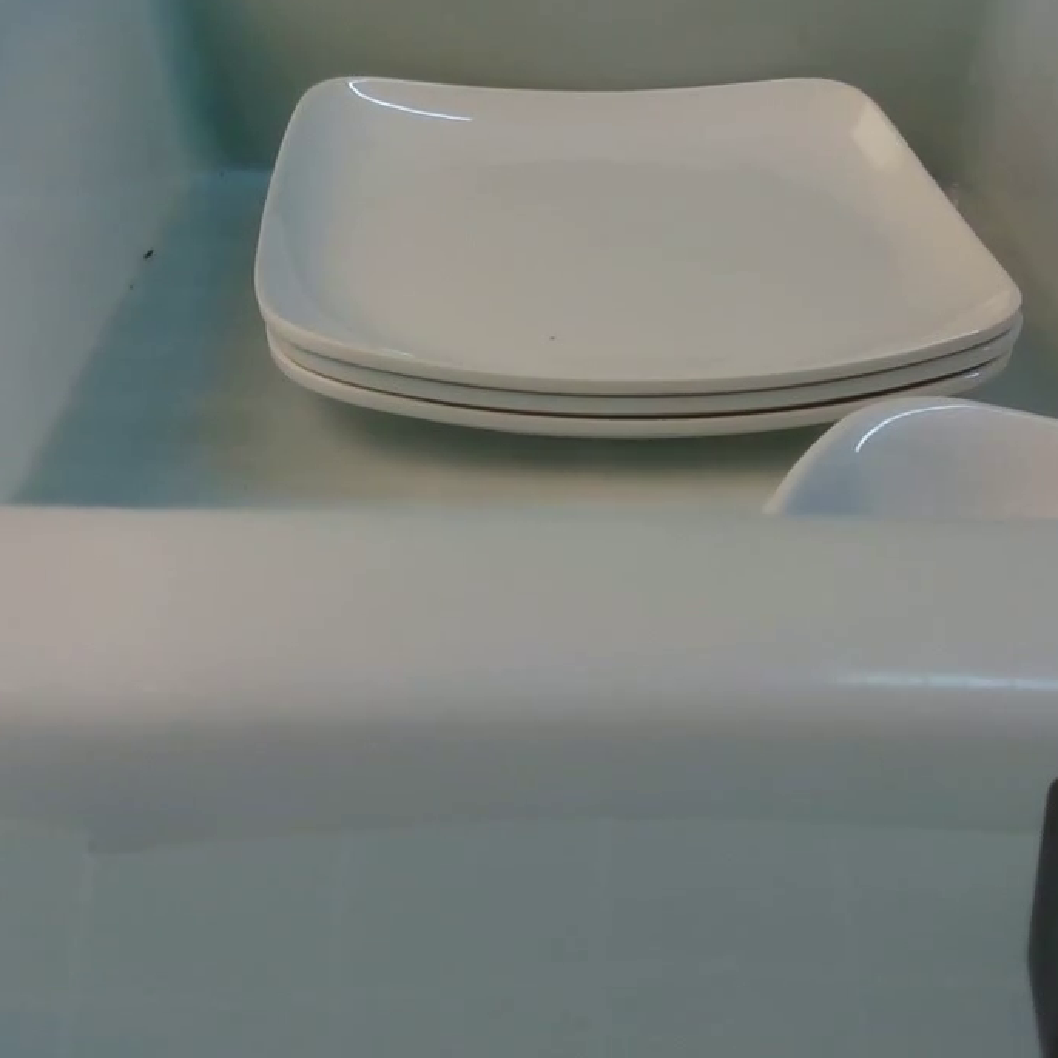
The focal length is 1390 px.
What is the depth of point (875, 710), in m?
0.13
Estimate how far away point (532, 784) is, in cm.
13.0
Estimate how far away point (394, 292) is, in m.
0.45
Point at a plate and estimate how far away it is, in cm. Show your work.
Location: (663, 241)
Edges: (261, 235), (977, 238)
Span in pixels = sqrt((977 - 261)**2 + (238 - 235)**2) = 716 px
Actual span ~ 23.9 cm
Depth = focal length * actual span / span in pixels = 1390 * 23.9 / 716 = 46.4 cm
